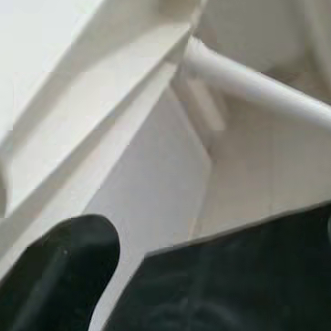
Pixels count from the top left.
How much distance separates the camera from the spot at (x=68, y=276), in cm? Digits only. 7.4
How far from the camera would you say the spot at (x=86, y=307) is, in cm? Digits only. 8.4
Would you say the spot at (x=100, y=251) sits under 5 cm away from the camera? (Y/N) N
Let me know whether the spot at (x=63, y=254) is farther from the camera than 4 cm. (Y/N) Y
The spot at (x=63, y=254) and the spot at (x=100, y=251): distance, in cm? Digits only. 1.4
